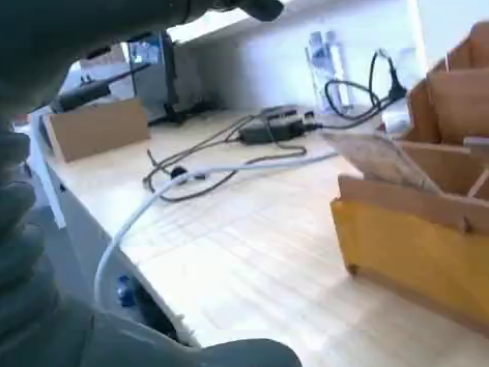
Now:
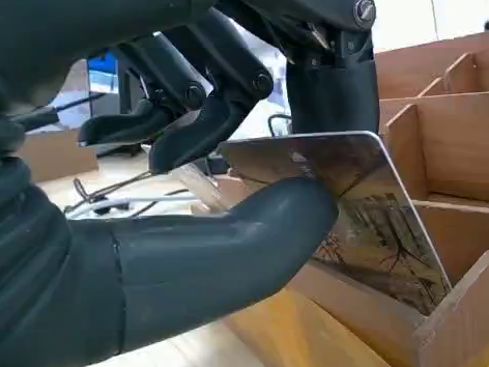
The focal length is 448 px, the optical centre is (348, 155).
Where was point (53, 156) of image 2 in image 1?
[108, 127]
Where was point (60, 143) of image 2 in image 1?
[114, 115]
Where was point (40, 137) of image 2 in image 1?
[93, 110]
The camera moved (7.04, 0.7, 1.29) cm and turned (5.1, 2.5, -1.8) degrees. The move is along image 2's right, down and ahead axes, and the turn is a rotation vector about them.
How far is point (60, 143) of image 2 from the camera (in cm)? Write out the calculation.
Same point in image 1: (114, 115)
Lens distortion: small
With the camera's turn undone = (114, 115) rotated by (-5.1, -2.5, 1.8) degrees = (91, 147)
Parallax in x = 91 − 60 = 31 px
Pixels from centre = 91 − 348 = -257 px
Depth = (focal length × move right − pixels from centre × move ahead) / parallax = (448 × 7.04 − (-257) × 1.29) / 31 = (3153.92 − (-331.53)) / 31 = 3485.45 / 31 = 112.4 cm
